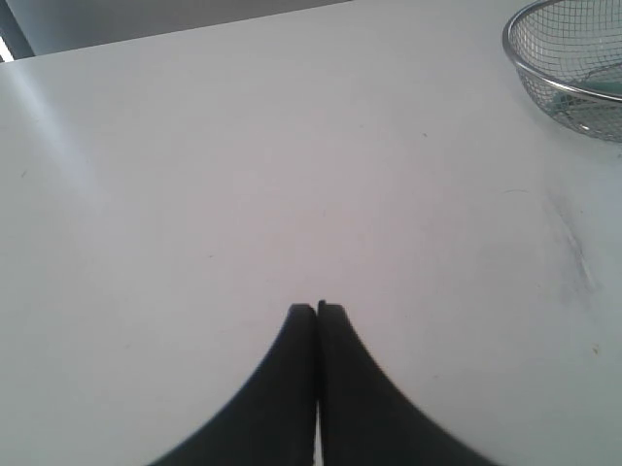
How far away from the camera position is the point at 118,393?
0.253 m

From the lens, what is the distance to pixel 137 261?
1.078 feet

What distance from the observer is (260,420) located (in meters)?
0.070

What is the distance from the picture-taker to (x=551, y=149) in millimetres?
368

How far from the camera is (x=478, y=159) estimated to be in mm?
370

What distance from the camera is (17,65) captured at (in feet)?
2.111

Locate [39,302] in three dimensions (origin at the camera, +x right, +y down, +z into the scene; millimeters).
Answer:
(-173, 58, 310)

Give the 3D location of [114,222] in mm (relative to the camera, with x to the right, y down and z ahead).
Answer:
(-147, 9, 364)

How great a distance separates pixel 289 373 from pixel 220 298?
0.718ft

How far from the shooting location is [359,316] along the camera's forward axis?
0.894 ft

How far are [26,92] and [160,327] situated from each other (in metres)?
0.430

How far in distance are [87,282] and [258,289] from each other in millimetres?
117

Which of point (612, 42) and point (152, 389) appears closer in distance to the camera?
point (152, 389)

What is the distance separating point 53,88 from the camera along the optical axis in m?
0.569

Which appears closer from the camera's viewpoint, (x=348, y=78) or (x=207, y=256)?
(x=207, y=256)

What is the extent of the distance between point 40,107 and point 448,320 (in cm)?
49.2

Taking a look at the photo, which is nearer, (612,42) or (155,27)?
(612,42)

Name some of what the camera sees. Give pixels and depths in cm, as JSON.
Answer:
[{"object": "basket", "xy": [526, 68], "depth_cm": 34.7}]
